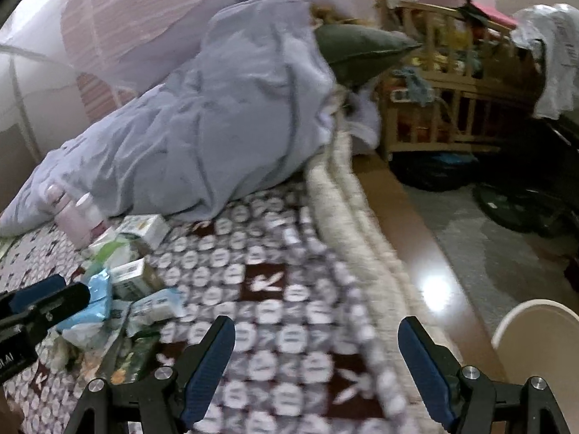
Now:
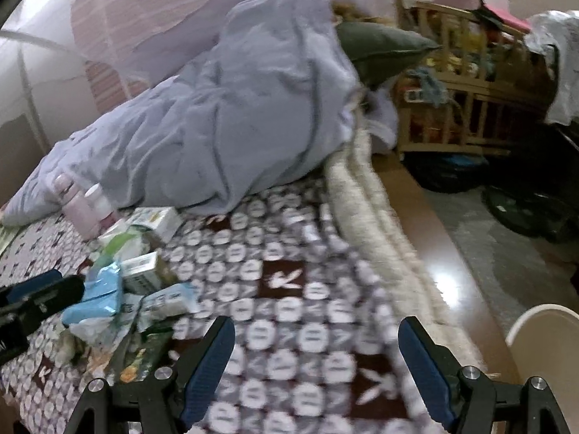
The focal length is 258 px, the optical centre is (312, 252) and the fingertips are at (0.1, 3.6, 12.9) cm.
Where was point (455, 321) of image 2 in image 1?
[433, 319]
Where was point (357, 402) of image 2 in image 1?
[334, 402]
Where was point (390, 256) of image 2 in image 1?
[365, 256]
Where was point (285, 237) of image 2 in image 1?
[267, 241]
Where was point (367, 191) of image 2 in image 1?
[346, 192]
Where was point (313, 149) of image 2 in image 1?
[292, 153]
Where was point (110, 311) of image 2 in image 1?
[100, 317]
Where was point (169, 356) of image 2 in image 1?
[157, 359]
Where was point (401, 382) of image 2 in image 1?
[376, 382]
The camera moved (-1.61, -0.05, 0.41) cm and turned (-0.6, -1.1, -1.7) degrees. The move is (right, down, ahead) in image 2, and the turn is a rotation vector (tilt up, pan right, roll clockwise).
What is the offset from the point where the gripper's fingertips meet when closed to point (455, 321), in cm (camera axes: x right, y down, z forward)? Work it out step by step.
Same point in image 1: (433, 319)
Lens distortion: too large to triangulate
Depth by eye ≈ 17.7 cm
Right of the camera ≈ 11.3 cm
Down from the camera ≈ 5.4 cm
From the fingertips = (right, down, depth) - fingertips = (11.3, 5.4, 17.7) - (0.1, 3.6, 12.9) = (11.2, 1.8, 4.8) cm
Between the fingers? no
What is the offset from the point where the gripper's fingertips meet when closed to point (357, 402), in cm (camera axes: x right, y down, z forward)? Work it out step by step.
Same point in image 1: (334, 402)
Lens distortion: too large to triangulate
Depth by eye ≈ 15.9 cm
Right of the camera ≈ 3.2 cm
Down from the camera ≈ 10.7 cm
From the fingertips = (right, down, depth) - fingertips = (3.2, 10.7, 15.9) - (0.1, 3.6, 12.9) = (3.1, 7.1, 3.0) cm
Between the fingers? no
